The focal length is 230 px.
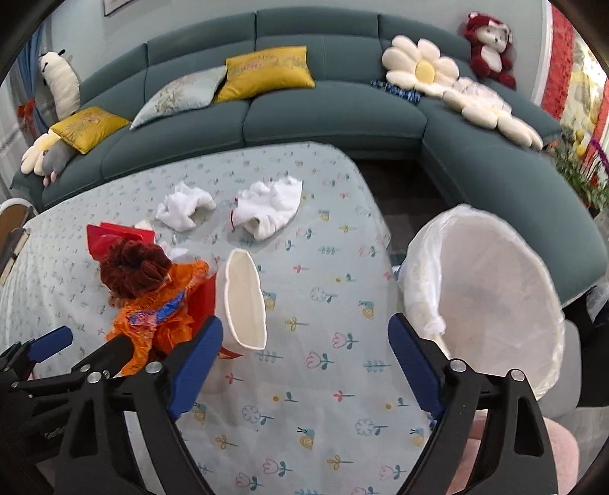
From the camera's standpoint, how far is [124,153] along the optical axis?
2.288 feet

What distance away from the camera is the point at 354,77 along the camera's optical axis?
96.5 centimetres

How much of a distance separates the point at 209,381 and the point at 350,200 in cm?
28.0

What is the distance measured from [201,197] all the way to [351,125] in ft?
2.16

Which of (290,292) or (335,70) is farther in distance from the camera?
(335,70)

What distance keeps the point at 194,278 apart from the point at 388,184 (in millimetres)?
1057

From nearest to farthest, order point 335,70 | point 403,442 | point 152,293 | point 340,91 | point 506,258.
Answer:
1. point 403,442
2. point 152,293
3. point 506,258
4. point 340,91
5. point 335,70

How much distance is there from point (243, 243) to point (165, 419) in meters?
0.25

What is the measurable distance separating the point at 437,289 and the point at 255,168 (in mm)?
333

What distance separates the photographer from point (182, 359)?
7.3 centimetres

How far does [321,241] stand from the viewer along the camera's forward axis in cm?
27.7

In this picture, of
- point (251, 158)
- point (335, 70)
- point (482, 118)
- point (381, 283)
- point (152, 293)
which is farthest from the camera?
point (335, 70)

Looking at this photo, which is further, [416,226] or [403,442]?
[416,226]

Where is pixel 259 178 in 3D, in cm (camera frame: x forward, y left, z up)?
(36.2, 7.6, 12.5)

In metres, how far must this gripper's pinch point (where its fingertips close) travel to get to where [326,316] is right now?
0.10

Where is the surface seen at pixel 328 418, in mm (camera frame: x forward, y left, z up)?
(163, -19, -135)

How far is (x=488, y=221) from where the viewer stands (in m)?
0.25

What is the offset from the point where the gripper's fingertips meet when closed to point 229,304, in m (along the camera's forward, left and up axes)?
(0.017, 0.051, 0.005)

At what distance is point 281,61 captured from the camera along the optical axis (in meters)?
0.78

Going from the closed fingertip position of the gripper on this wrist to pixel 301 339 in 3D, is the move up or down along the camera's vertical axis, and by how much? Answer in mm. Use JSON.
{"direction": "down", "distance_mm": 39}

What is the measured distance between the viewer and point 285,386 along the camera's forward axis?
0.595 feet

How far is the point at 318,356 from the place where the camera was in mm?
197

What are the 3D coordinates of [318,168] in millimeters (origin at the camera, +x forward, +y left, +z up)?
(372, -20, 144)

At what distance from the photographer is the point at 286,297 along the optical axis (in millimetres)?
234

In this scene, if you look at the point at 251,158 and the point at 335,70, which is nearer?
the point at 251,158

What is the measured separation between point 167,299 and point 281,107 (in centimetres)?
78.1

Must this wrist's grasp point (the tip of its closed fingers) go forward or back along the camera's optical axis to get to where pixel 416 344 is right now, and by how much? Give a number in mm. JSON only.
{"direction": "back", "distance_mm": 47}
